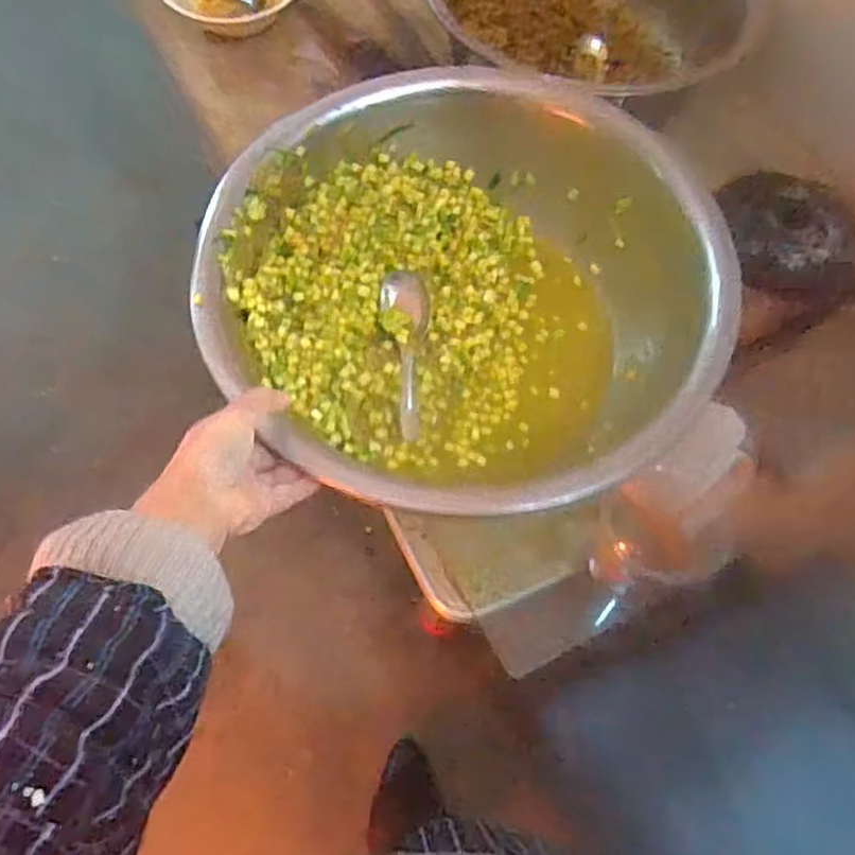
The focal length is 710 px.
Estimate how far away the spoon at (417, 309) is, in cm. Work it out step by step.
Edge pixels: (406, 270), (406, 441)
Real size across the line of sight ≈ 15.1 cm
Size in pixels = 441 - 270 = 171 px
Depth = focal length · real size / size in pixels = 710 · 15.1 / 171 = 62.7 cm
